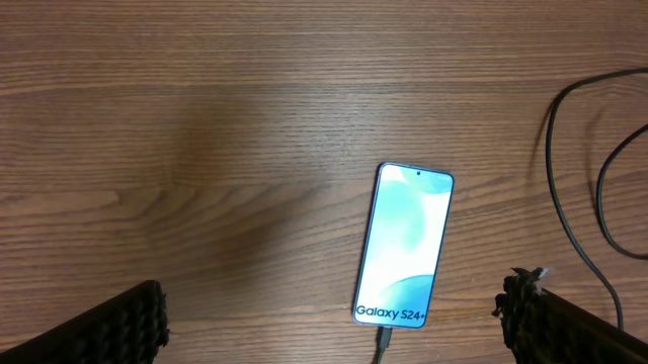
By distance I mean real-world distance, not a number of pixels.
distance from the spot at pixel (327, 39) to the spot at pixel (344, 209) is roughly 156 millimeters
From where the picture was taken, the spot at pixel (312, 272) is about 314 millimeters away.
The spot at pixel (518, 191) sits 335 millimeters from the camera.
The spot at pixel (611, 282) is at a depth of 363 millimeters.
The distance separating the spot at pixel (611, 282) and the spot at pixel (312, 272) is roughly 335 millimeters.
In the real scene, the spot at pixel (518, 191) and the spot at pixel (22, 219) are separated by 459 millimeters, point to point.
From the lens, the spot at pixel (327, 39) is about 294 millimeters away.
